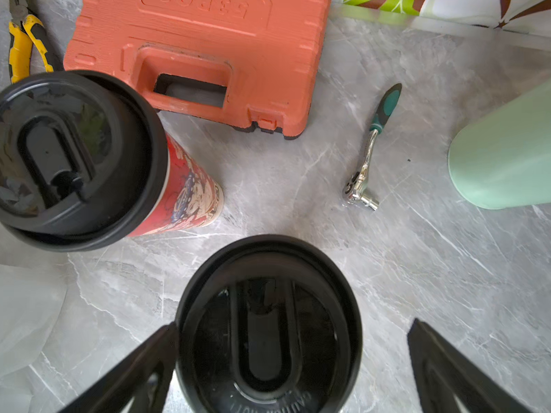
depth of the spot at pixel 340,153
Estimated at 289 mm.
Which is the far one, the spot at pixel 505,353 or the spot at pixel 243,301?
That's the spot at pixel 505,353.
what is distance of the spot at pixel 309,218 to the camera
283 mm or so.
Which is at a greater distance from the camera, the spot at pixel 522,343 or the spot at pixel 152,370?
The spot at pixel 522,343 sits farther back.
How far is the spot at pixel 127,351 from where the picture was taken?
280 mm from the camera.
